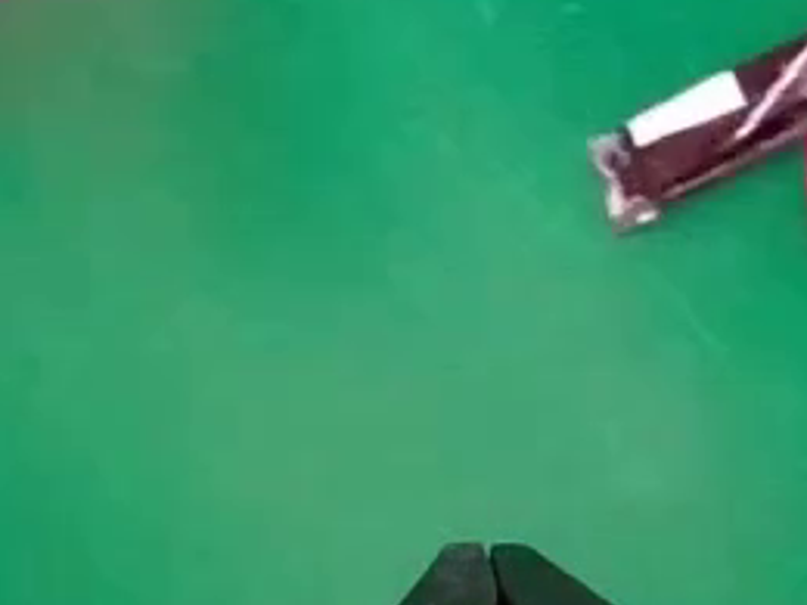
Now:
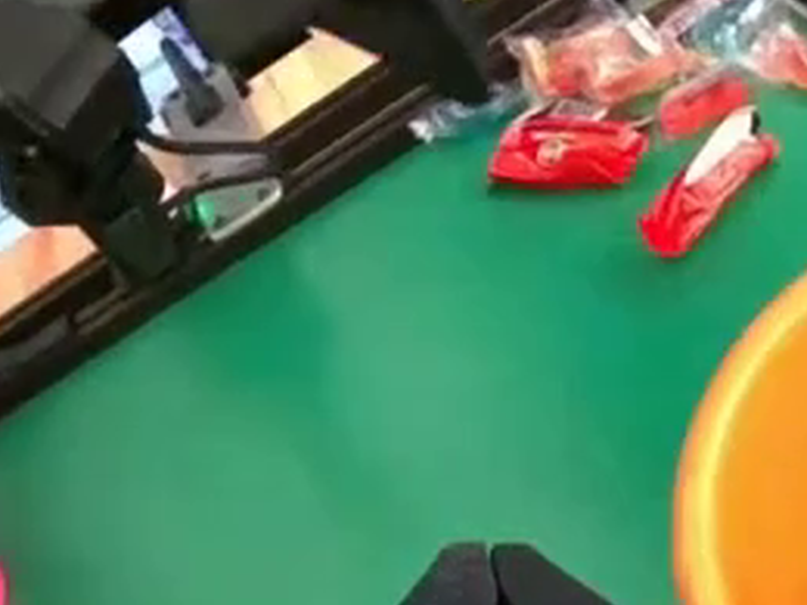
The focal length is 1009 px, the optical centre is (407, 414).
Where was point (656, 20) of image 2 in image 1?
out of view
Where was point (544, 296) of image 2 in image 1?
out of view
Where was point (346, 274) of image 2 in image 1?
out of view
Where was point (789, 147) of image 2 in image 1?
out of view
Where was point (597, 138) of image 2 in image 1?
out of view
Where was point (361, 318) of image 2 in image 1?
out of view
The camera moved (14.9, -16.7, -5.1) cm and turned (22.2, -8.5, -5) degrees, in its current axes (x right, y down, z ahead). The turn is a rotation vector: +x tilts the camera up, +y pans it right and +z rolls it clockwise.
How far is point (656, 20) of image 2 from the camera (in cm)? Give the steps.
In image 1: out of view, so can't triangulate
Estimated depth ≈ 53.1 cm
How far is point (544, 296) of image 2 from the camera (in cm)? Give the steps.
In image 1: out of view, so can't triangulate
Estimated depth ≈ 47.2 cm
